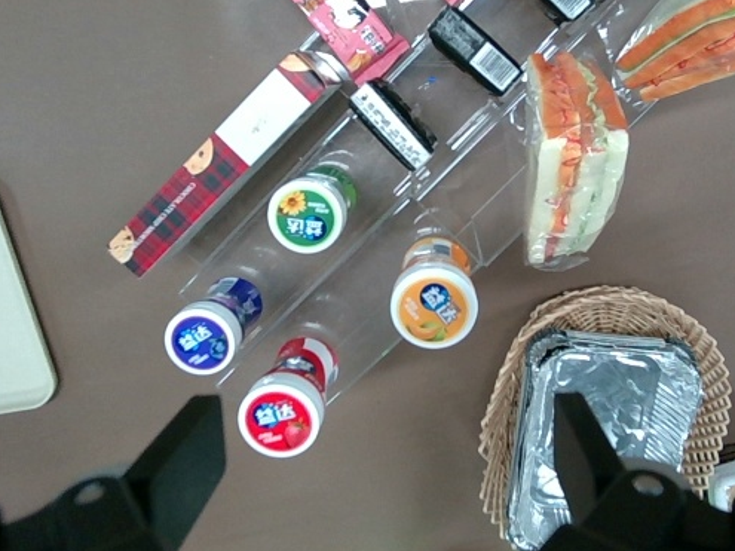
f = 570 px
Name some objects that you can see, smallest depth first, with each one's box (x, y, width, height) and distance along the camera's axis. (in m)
wrapped sandwich: [526, 52, 102, 217], 0.321 m
small white bottle: [391, 229, 87, 120], 0.359 m
small black box: [428, 6, 95, 89], 0.413 m
small white bottle: [267, 153, 91, 101], 0.415 m
small black box: [349, 79, 88, 92], 0.425 m
small white bottle: [165, 276, 98, 100], 0.438 m
red plaid cookie box: [108, 52, 235, 224], 0.455 m
wicker basket: [480, 287, 251, 252], 0.548 m

